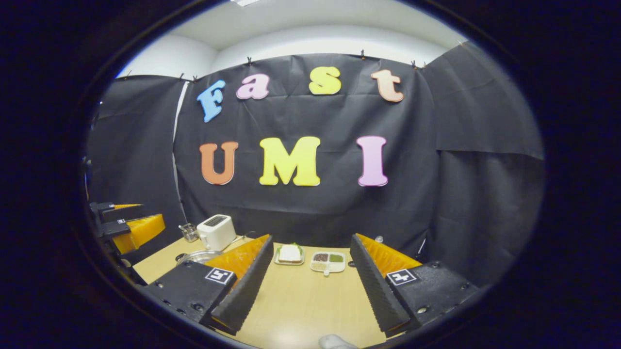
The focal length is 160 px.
(1) distance from camera to the point at (244, 206)? Answer in metres.
Solution: Its depth is about 0.912 m.
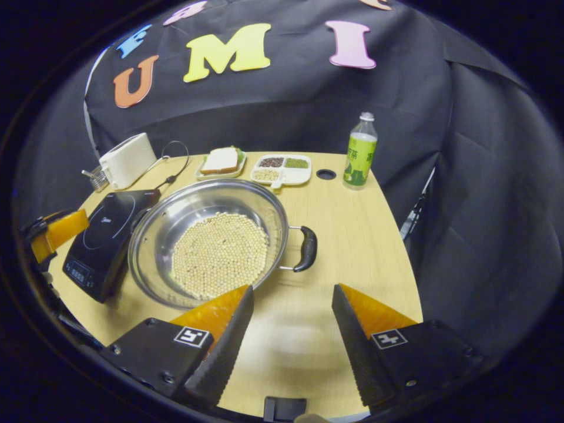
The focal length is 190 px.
(2) distance from camera to the point at (268, 187)? Answer in metres.
Solution: Its depth is about 0.475 m.
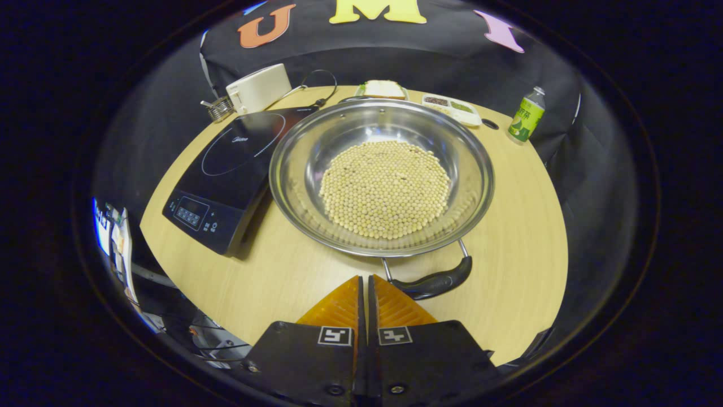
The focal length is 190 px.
(3) distance from camera to the cooktop at (226, 170)? Answer in metres.
Solution: Its depth is about 0.236 m.
